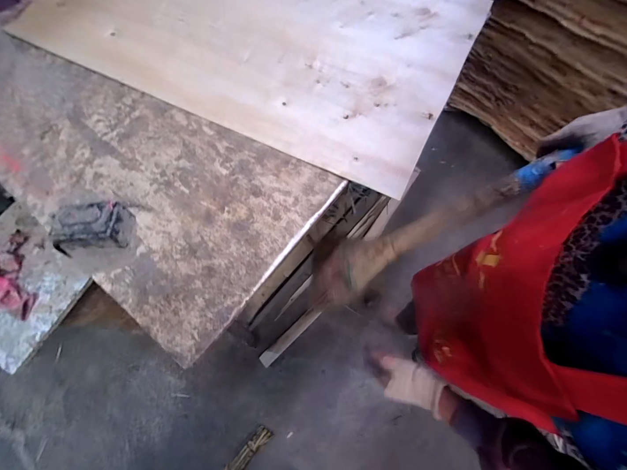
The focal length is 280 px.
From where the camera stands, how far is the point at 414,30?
0.73m

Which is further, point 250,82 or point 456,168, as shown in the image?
point 456,168

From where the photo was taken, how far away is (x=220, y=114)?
65.4cm

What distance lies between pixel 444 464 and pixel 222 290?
1227 millimetres

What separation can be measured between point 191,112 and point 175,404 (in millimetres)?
1184

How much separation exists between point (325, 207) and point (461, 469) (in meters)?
1.27

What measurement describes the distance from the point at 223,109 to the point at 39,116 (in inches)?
17.49

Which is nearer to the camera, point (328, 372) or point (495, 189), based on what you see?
point (495, 189)

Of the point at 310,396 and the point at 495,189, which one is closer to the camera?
the point at 495,189

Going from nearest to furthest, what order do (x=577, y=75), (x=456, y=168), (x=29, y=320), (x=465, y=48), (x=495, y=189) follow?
(x=495, y=189) → (x=465, y=48) → (x=29, y=320) → (x=577, y=75) → (x=456, y=168)

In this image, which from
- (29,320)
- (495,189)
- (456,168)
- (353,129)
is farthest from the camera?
(456,168)

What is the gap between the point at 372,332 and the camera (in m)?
1.19

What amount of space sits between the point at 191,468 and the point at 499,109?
202.7cm

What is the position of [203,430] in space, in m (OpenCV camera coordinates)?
(-0.447, 0.796, 1.123)

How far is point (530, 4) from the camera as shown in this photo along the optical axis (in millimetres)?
880

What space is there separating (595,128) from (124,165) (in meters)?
0.87

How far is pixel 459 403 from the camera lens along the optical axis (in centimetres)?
39.9

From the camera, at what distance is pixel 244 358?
1.19 metres

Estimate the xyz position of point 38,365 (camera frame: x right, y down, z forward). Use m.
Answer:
(-1.166, 0.551, 1.165)

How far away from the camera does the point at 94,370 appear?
1.27 meters

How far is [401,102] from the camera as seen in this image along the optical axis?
0.65 m

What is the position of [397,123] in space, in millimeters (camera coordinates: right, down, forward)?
(194, -256, 634)

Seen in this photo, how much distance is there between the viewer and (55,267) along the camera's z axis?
0.87 meters
